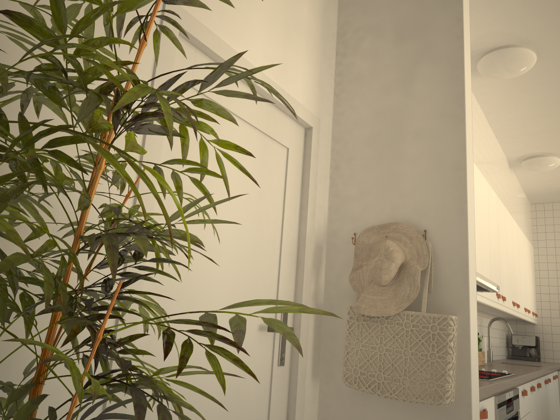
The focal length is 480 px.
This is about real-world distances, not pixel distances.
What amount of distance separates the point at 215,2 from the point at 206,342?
1123 millimetres

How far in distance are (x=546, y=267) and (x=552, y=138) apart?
242 centimetres

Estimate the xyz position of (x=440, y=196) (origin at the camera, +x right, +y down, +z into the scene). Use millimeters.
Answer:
(644, -42, 1945)

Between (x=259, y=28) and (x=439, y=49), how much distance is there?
810 mm

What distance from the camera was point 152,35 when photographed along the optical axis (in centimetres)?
138

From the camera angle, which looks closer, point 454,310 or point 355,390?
point 454,310

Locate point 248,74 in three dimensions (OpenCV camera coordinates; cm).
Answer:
(-5, -21, 76)

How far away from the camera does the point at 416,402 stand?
1.76 metres

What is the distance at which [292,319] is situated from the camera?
1949 mm

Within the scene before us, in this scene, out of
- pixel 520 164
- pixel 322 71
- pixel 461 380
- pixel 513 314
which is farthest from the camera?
pixel 520 164

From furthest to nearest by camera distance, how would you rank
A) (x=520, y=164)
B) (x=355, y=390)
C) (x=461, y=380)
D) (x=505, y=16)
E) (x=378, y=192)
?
(x=520, y=164), (x=505, y=16), (x=378, y=192), (x=355, y=390), (x=461, y=380)

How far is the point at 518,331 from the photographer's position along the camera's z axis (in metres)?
6.06

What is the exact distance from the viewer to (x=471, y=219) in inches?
75.5

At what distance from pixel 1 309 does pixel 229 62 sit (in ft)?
1.47

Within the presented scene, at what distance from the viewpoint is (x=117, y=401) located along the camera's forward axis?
29.3 inches

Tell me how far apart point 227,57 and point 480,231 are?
2.48 m

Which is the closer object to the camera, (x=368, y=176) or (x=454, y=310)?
(x=454, y=310)

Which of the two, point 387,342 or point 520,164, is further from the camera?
point 520,164

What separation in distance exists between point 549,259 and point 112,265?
6584 millimetres

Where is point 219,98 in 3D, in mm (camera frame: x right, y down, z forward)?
(-209, -371, 1661)

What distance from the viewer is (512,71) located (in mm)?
3109

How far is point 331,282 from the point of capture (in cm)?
211

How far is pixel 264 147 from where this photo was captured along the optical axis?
1.88m
